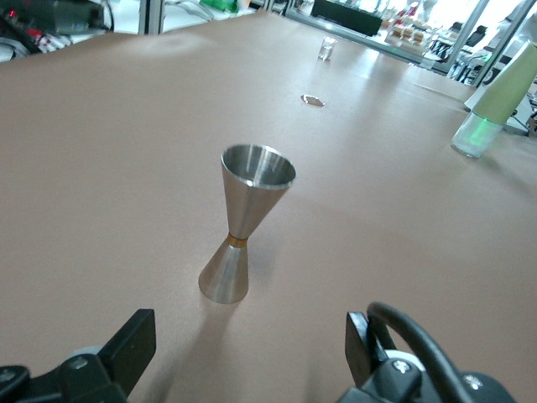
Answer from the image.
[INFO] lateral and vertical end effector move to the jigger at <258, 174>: right by 2 millimetres, up by 78 millimetres
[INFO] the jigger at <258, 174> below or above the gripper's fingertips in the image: above
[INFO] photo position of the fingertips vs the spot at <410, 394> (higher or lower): higher
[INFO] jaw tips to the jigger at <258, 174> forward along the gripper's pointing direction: 60 millimetres
